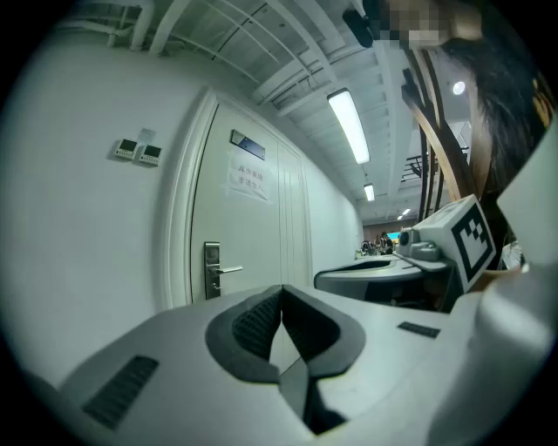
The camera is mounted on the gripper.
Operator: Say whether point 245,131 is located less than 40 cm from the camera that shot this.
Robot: No
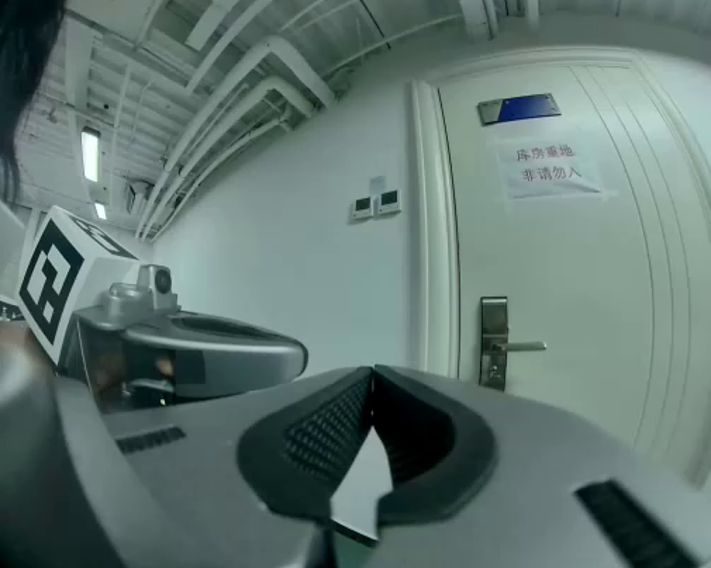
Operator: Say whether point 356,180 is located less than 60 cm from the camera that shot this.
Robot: No
